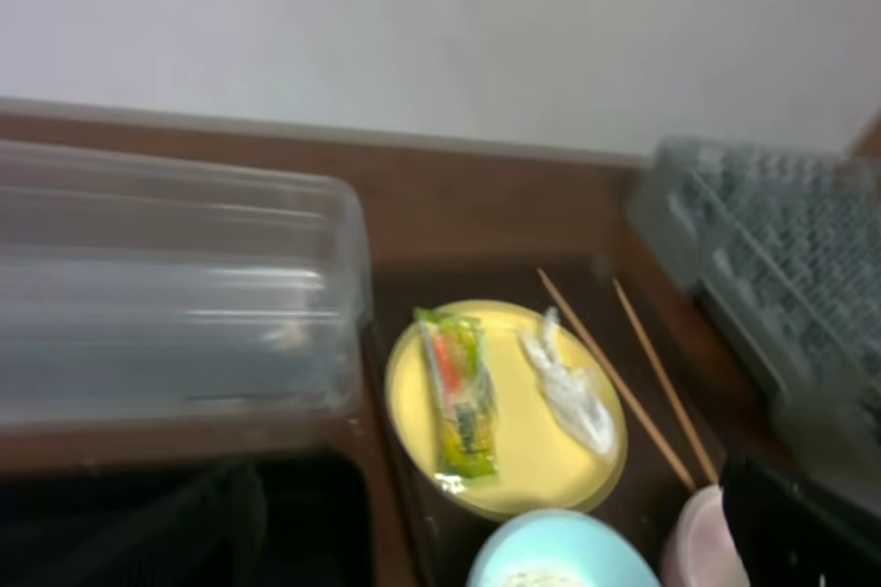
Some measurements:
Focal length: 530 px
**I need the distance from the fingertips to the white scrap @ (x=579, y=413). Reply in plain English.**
The straight-line distance between the gripper tips and the white scrap @ (x=579, y=413) is 32.0 cm.

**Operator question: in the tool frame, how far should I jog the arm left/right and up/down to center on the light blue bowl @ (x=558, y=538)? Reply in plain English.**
Aligning the claw with the light blue bowl @ (x=558, y=538) in the gripper's own frame takes 4.3 cm to the right and 20.2 cm down.

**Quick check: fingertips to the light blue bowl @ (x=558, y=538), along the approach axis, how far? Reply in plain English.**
The along-axis distance from the fingertips to the light blue bowl @ (x=558, y=538) works out to 15.1 cm.

